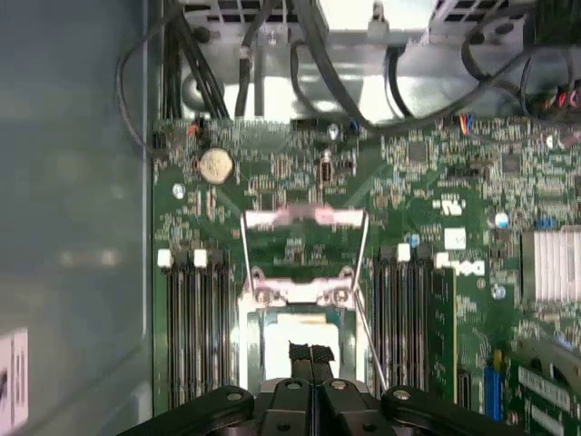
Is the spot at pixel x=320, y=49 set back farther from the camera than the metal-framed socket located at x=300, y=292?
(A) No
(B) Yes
A
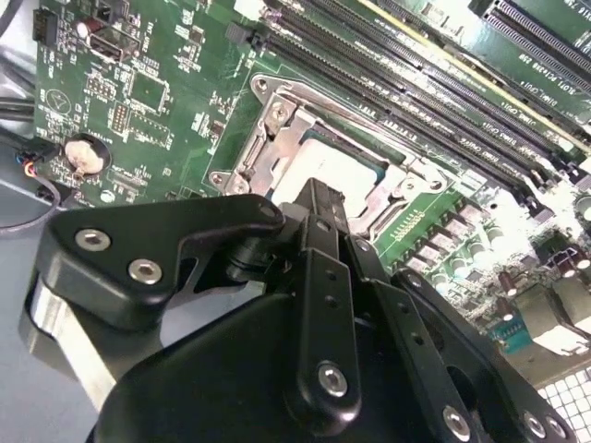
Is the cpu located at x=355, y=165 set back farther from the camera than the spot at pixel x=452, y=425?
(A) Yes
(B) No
A
